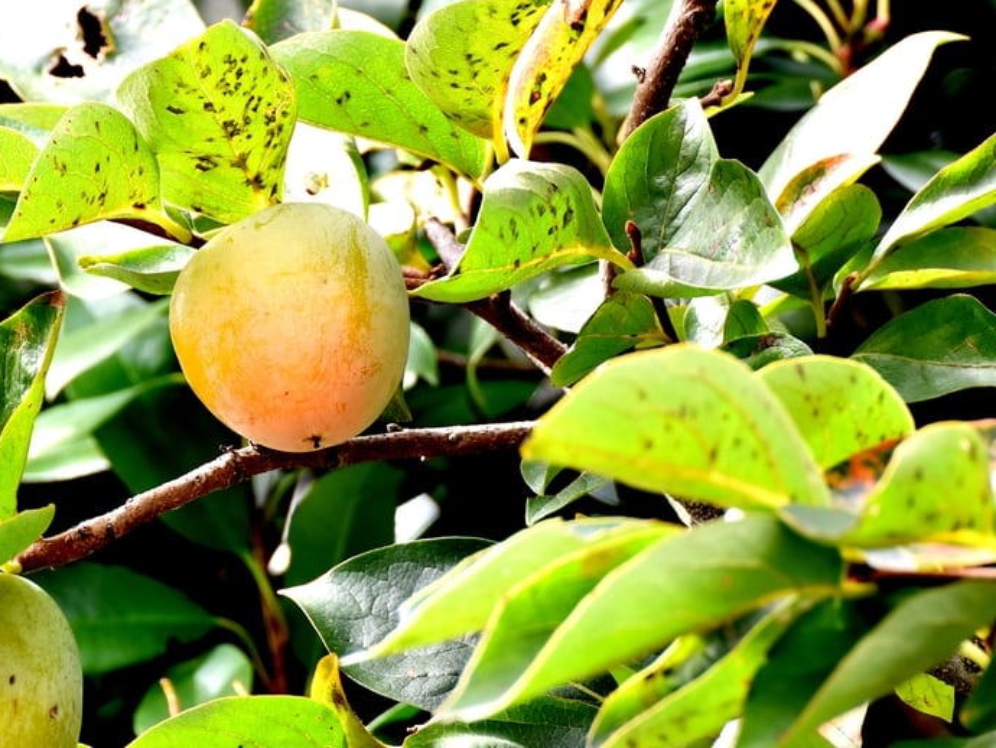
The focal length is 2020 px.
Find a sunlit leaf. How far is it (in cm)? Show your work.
Pixel: (679, 595)
Edges: (439, 711), (832, 549)
Span in the image = sqrt((832 - 439)^2 + (711 - 549)^2) = 425 px
Real span ≈ 9.5 cm
Distance from the camera = focal length * real span / span in the image = 2020 * 9.5 / 425 = 45.2 cm
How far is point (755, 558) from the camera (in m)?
0.461
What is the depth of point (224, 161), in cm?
65.0
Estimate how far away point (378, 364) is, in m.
0.648
